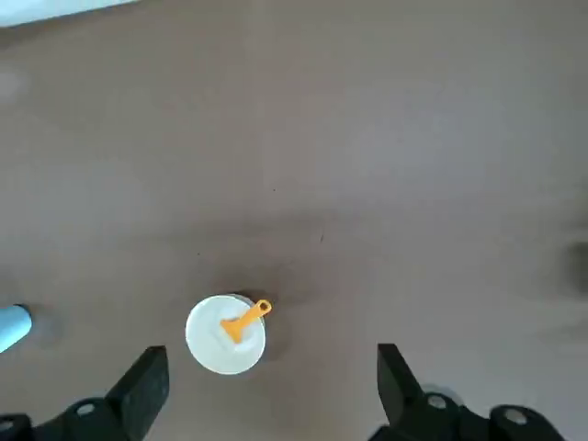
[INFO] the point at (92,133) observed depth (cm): 55.4
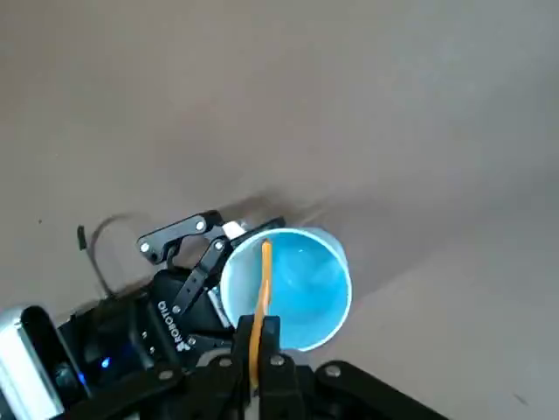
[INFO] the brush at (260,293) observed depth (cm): 15.7
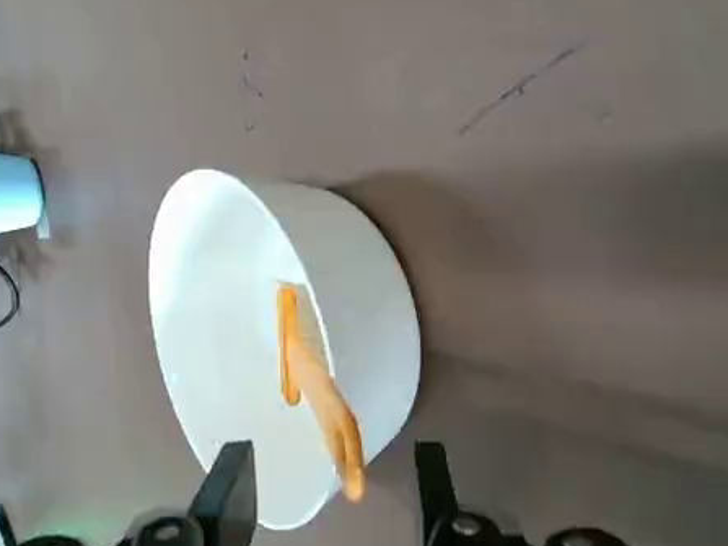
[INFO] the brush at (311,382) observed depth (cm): 17.7
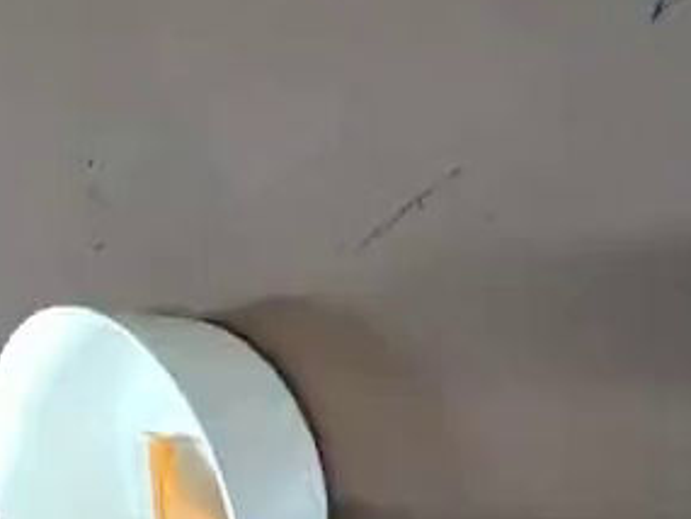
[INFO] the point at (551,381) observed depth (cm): 21.1
